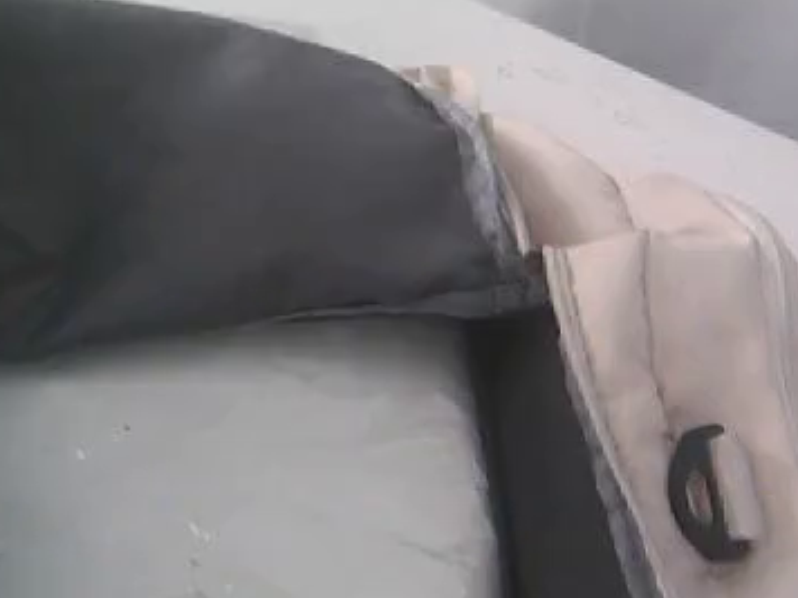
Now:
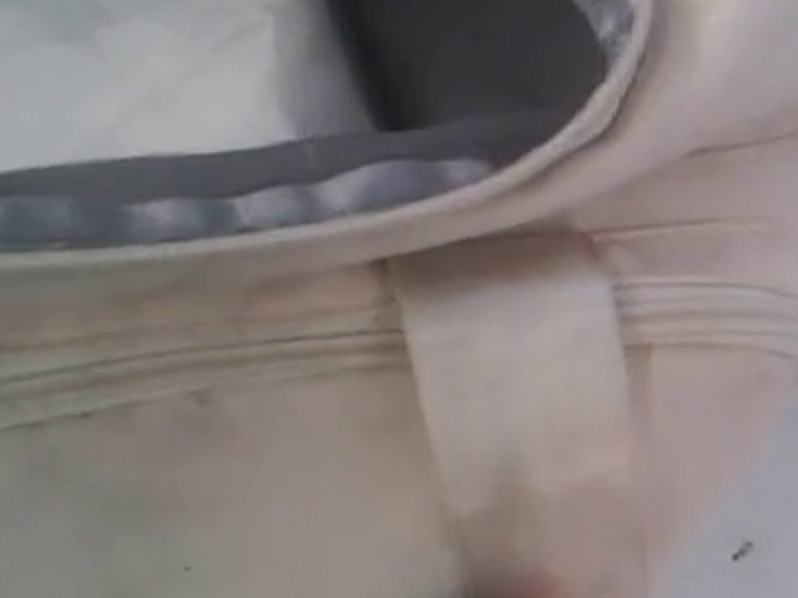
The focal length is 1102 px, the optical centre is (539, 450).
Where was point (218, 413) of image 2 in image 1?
out of view
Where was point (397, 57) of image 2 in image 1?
out of view
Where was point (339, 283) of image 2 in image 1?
out of view
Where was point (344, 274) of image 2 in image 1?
out of view
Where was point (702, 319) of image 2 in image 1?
out of view
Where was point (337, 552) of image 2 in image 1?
out of view
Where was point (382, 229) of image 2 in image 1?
out of view
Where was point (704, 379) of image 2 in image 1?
out of view
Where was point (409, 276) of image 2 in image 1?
out of view
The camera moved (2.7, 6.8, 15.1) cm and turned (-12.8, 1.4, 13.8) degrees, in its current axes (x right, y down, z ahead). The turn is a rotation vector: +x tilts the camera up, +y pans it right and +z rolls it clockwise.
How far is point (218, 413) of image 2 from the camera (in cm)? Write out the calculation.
In image 1: out of view, so can't triangulate
Depth ≈ 20.9 cm
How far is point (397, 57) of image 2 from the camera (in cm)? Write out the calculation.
In image 1: out of view, so can't triangulate
Depth ≈ 25.4 cm
